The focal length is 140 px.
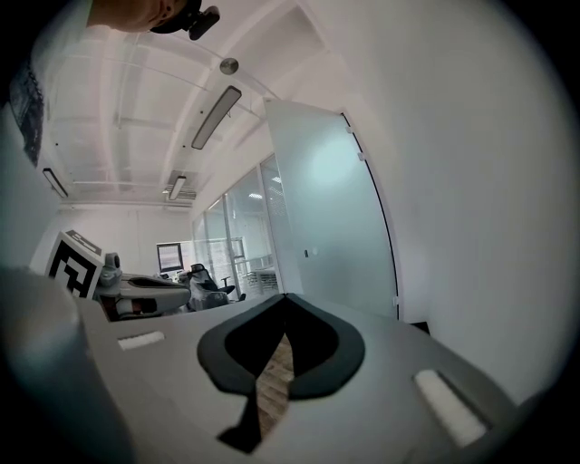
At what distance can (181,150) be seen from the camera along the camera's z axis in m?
2.366

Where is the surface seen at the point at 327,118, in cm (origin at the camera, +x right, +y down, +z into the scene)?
(36.2, -103.2, 105.2)

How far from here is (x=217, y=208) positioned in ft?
8.696

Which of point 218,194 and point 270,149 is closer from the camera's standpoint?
point 270,149

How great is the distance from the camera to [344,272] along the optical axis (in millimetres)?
819

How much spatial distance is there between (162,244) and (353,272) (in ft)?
15.725

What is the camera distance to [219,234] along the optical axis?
8.570ft

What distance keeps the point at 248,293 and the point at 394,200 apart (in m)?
2.406

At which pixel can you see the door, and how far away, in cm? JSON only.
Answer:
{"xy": [335, 218], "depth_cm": 86.1}

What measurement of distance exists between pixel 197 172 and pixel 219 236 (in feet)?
6.946

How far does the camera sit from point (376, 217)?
101.7 centimetres

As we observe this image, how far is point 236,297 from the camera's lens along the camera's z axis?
2.404 meters

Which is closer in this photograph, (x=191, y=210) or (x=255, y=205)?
(x=255, y=205)

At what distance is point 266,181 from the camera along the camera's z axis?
69.78 inches

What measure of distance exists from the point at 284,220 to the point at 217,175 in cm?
203.9

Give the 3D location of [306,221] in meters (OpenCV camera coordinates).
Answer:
(0.103, -0.041, 0.780)

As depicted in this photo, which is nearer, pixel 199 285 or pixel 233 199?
pixel 199 285

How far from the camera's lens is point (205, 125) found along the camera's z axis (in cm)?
133.8
